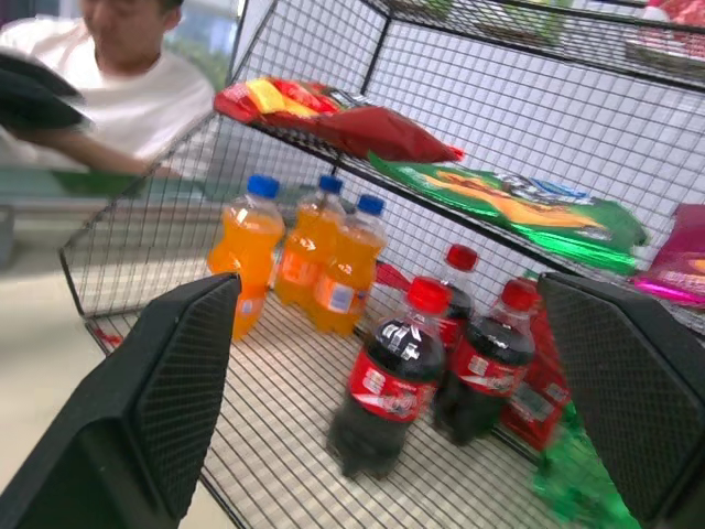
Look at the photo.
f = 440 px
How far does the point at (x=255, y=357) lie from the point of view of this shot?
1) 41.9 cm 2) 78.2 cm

1

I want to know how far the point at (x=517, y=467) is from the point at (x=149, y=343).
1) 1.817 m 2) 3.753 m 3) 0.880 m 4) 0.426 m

4

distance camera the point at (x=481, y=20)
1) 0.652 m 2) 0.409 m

2

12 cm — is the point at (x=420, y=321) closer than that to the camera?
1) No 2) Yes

1

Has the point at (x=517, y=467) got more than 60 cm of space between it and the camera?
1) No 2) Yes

1

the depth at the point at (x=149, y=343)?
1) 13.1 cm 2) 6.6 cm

2

